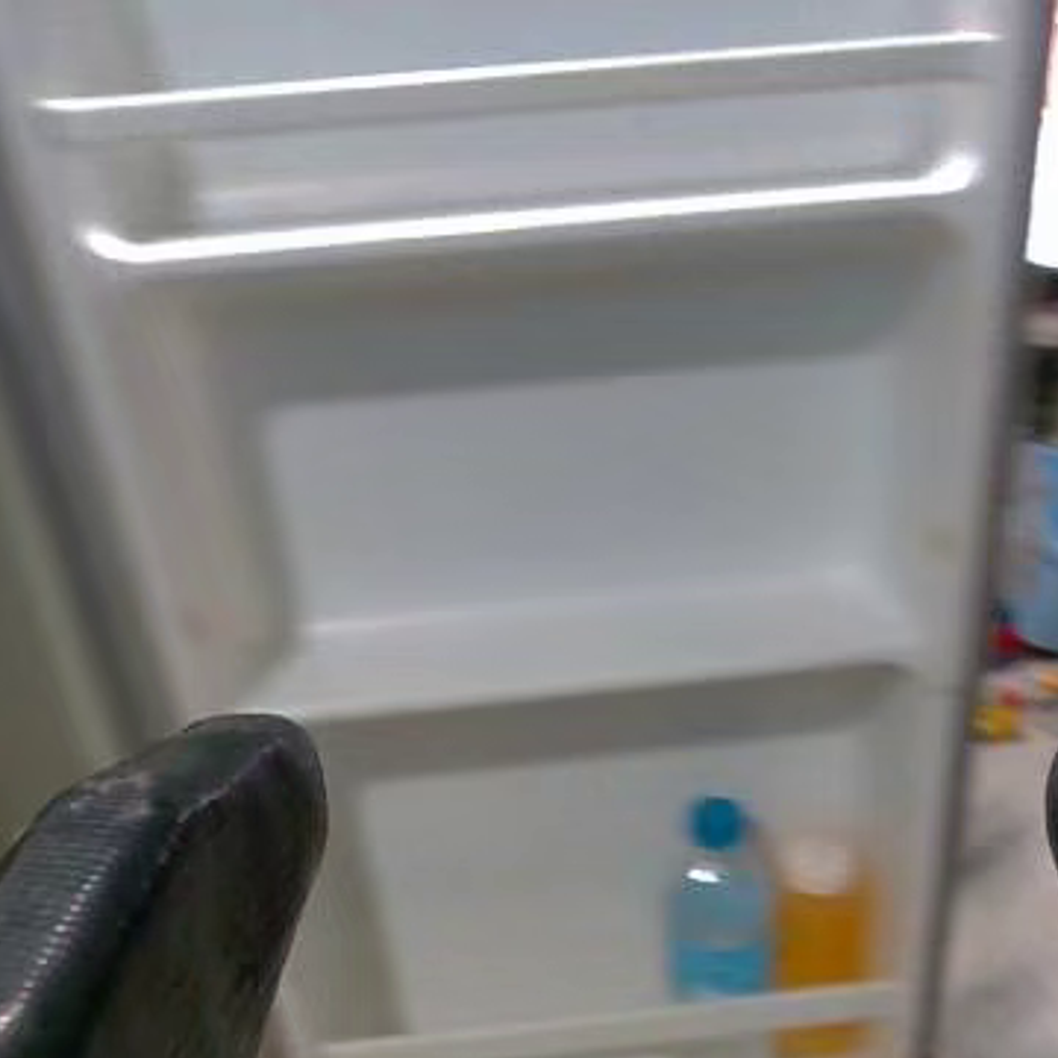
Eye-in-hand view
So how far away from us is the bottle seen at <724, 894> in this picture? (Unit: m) 0.653m
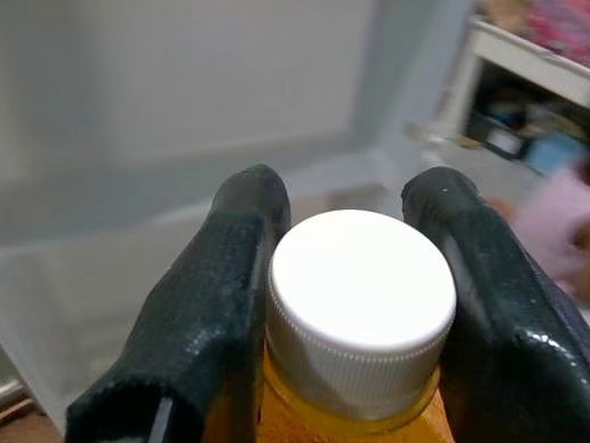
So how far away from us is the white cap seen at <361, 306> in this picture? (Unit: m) 0.065m
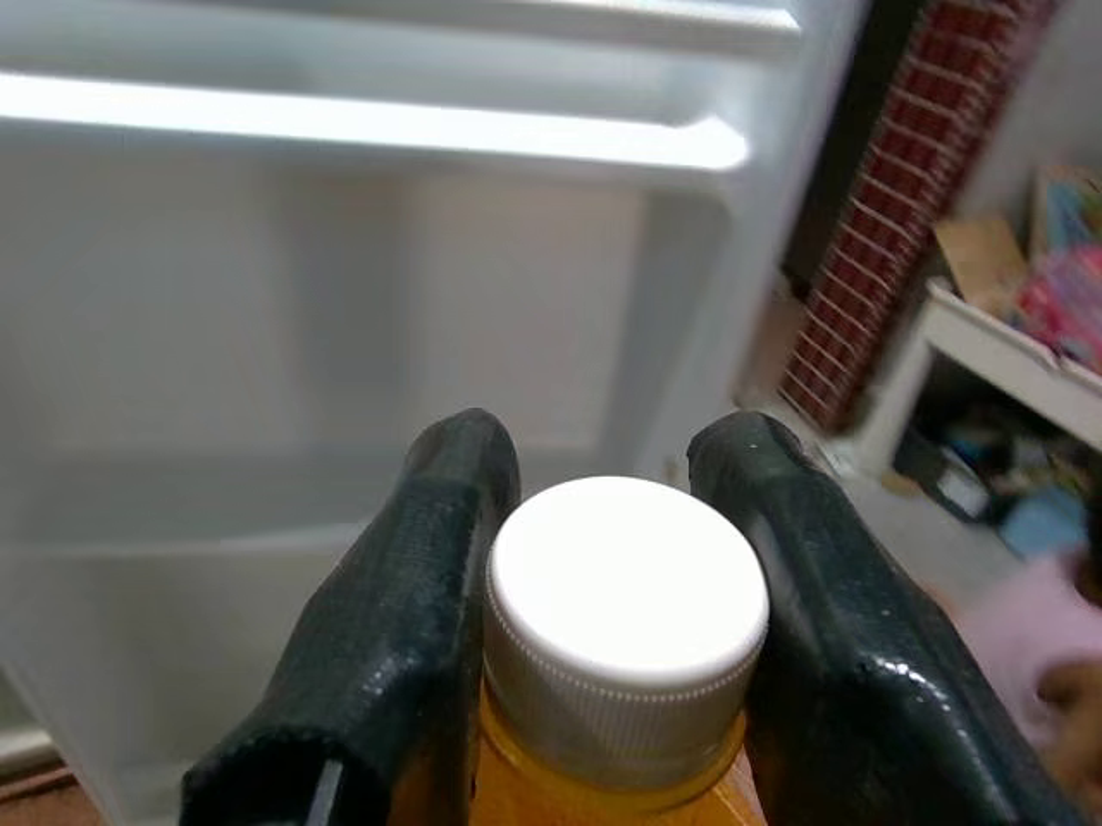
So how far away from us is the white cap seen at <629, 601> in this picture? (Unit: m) 0.066m
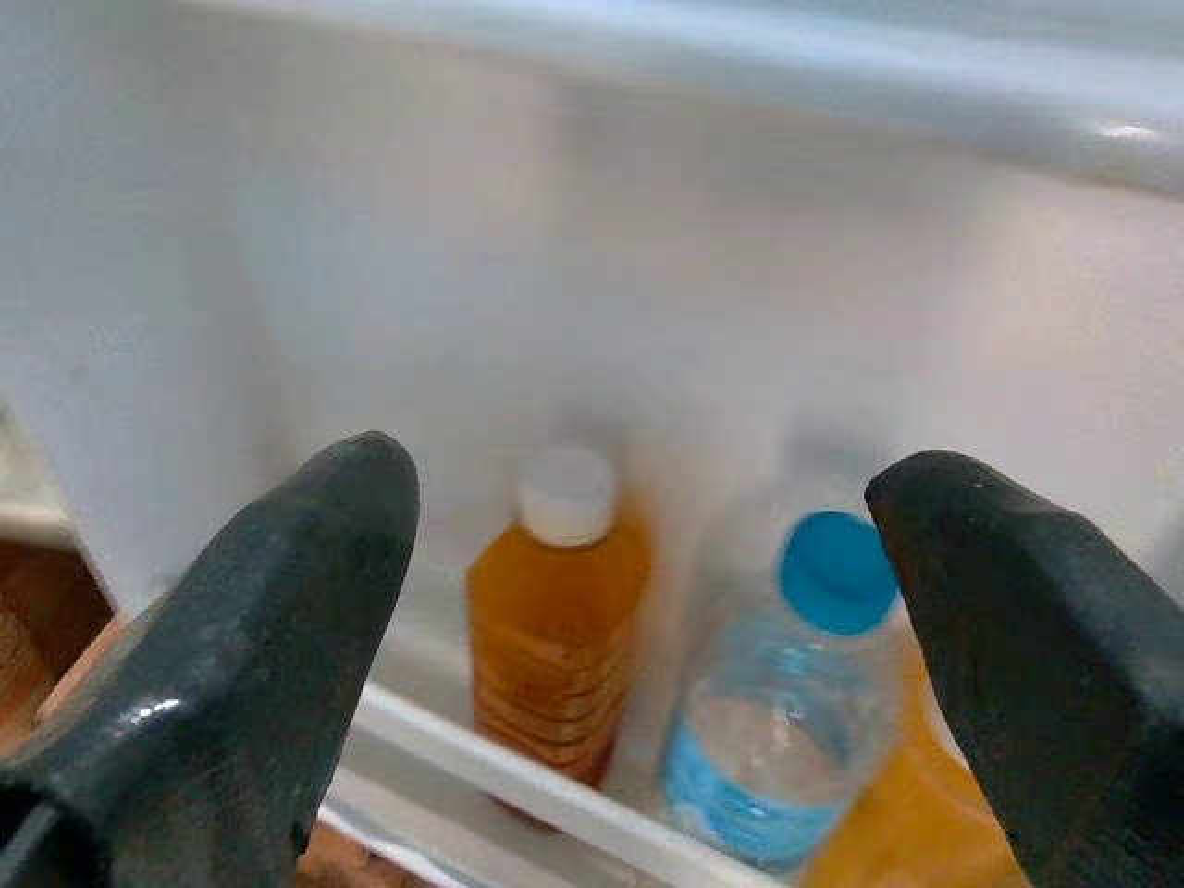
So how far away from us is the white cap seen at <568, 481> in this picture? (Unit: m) 0.223m
